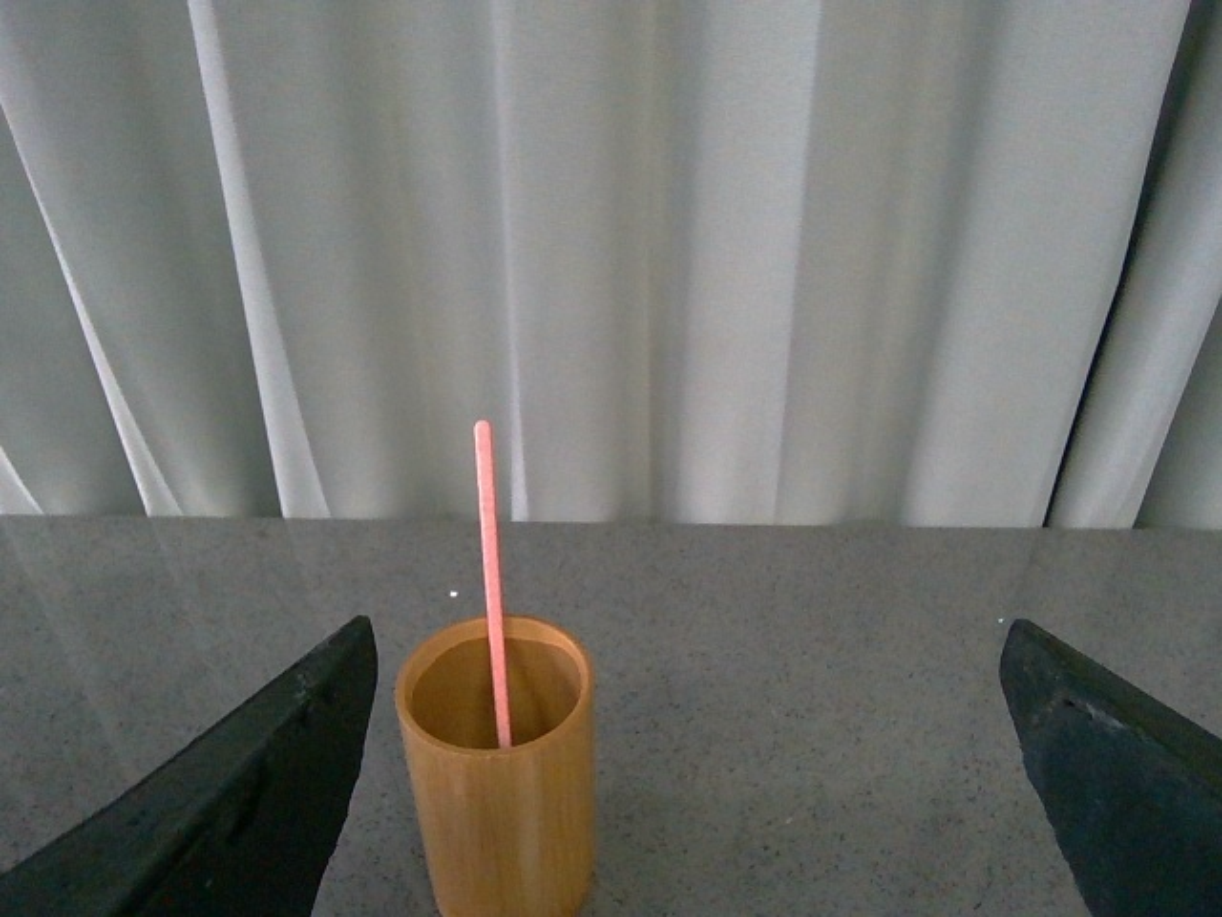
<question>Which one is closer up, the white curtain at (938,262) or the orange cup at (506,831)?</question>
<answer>the orange cup</answer>
